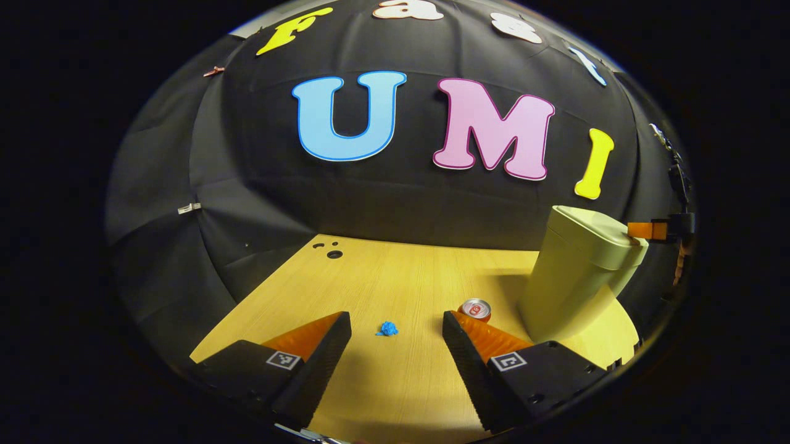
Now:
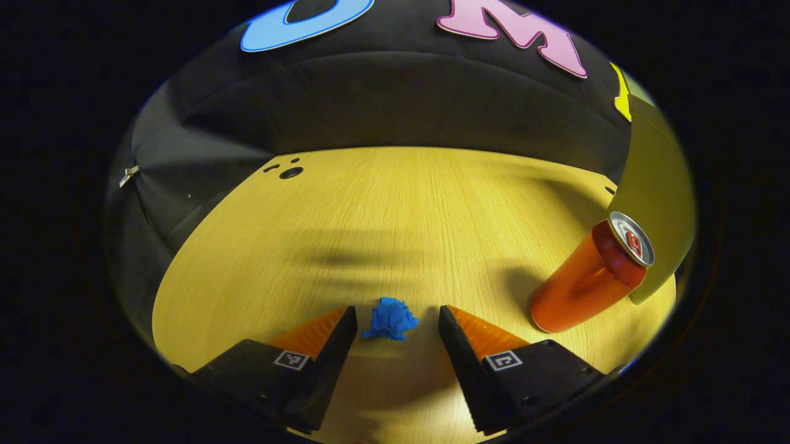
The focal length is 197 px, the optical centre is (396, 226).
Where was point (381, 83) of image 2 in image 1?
[394, 205]
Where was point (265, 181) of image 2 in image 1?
[313, 256]
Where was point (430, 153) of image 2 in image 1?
[421, 249]
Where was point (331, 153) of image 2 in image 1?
[359, 241]
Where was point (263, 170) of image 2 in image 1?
[312, 245]
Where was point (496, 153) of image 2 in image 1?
[466, 247]
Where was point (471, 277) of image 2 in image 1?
[421, 318]
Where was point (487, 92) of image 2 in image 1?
[459, 211]
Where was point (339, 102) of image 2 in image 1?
[369, 213]
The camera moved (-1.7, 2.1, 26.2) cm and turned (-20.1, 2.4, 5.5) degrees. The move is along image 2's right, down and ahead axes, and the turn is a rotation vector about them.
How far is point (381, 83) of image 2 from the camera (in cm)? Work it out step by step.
Same point in image 1: (394, 205)
Lens distortion: too large to triangulate
Depth by eye ≈ 26.0 cm
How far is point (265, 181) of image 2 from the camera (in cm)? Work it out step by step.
Same point in image 1: (313, 256)
Lens distortion: too large to triangulate
Depth by eye ≈ 31.3 cm
